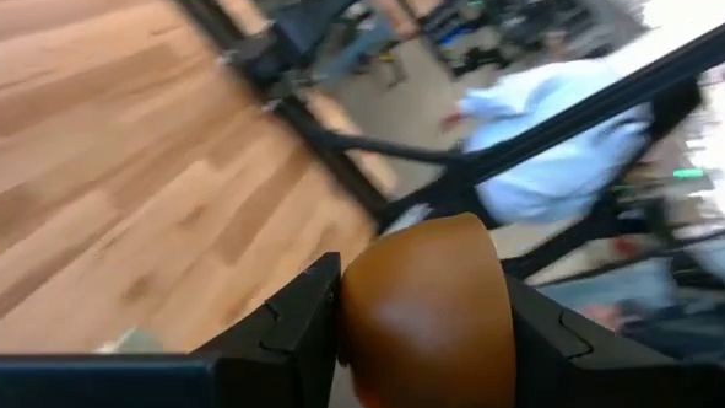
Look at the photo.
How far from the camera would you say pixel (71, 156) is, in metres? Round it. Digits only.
0.43
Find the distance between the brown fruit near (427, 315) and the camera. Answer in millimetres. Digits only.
79
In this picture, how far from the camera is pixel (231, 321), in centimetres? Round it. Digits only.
49
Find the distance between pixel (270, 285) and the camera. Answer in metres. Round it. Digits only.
0.56
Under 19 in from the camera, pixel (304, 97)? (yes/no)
no
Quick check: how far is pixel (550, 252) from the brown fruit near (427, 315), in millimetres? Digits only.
843
